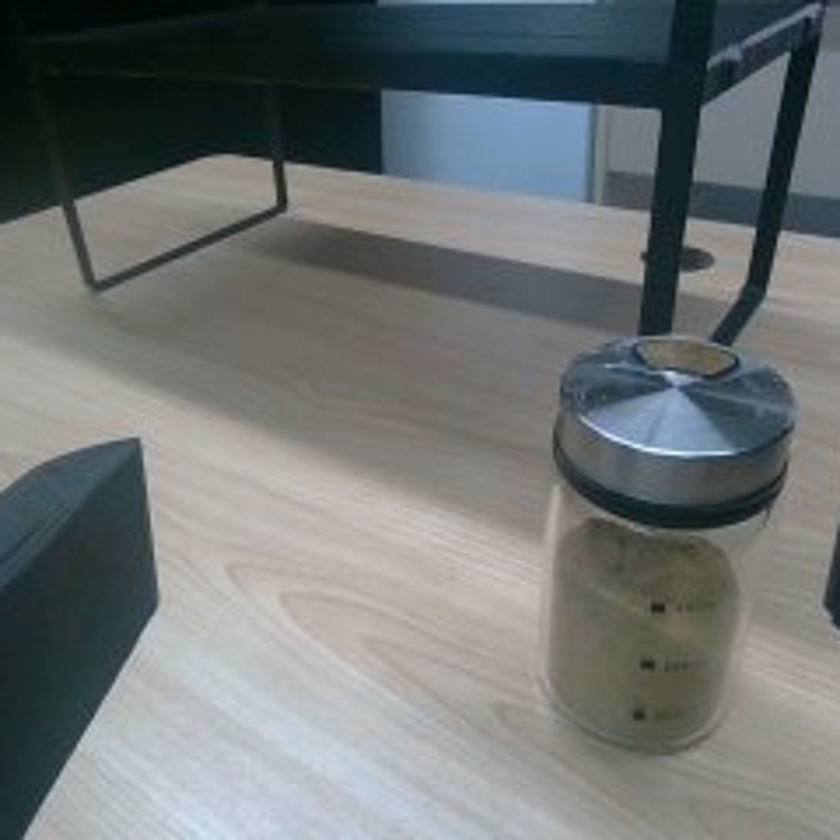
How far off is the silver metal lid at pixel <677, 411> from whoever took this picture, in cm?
20.3 centimetres

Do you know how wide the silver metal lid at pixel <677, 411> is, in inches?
2.4 inches

